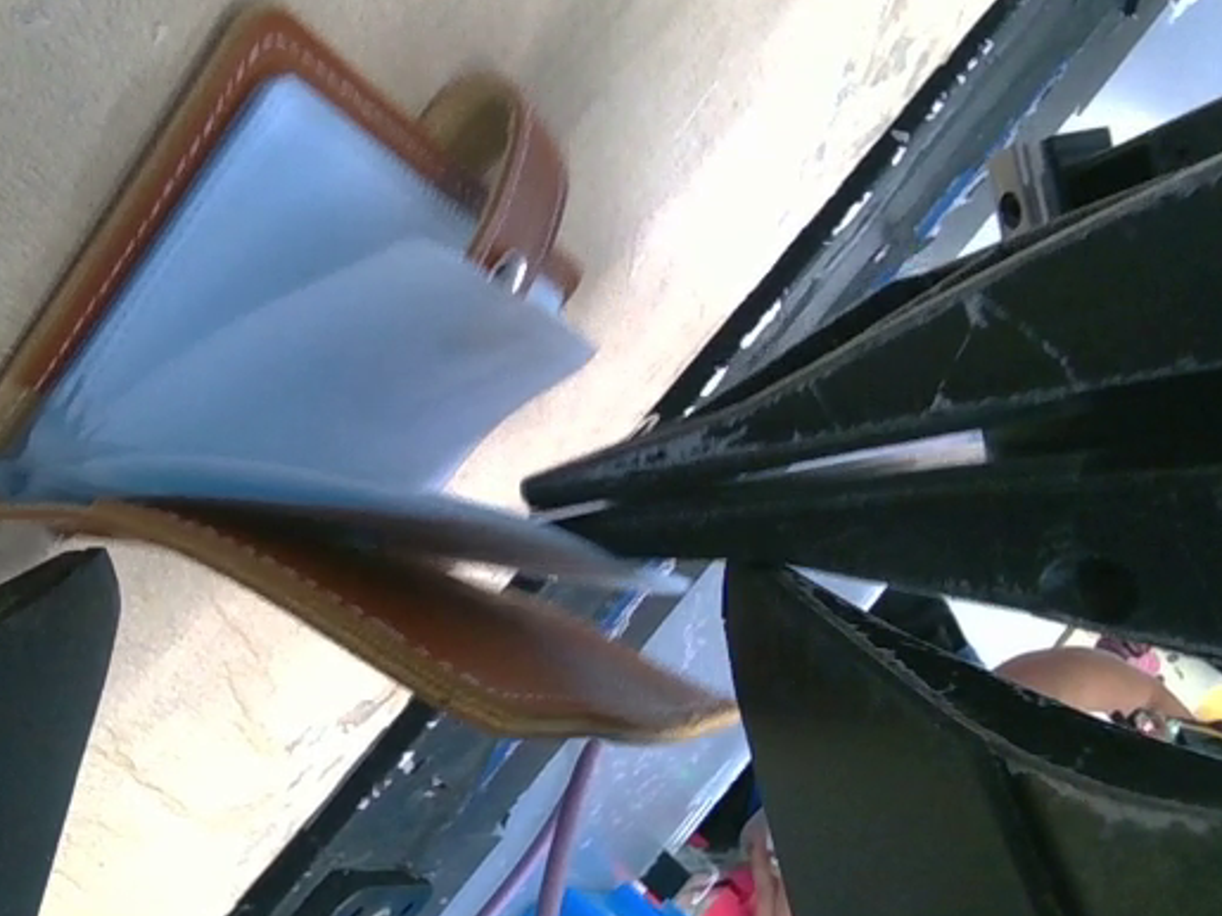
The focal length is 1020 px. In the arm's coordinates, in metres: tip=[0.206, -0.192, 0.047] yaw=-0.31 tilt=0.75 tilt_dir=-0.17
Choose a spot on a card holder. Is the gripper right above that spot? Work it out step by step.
Card holder: pixel (316, 283)
Where the gripper would land: (369, 531)
Offset right in the image: about 0.014 m (as if seen from straight overhead; perspective puts the point's pixel left of the landing spot)
Offset up in the image: about 0.025 m
Image right, in the arm's axes = (cos(yaw), sin(yaw)) = (cos(-0.31), sin(-0.31)) = (0.952, -0.305)
Image up, in the arm's axes = (-sin(yaw), cos(yaw)) = (0.305, 0.952)
Move = offset right * image right + offset up * image up = 0.014 * (0.952, -0.305) + 0.025 * (0.305, 0.952) = (0.021, 0.020) m
New position = tip + move = (0.206, -0.192) + (0.021, 0.020) = (0.227, -0.172) m
Distance to move = sqrt(0.021^2 + 0.020^2) = 0.029 m
Lined up (within 0.02 m)? 0.029 >= 0.02, so no
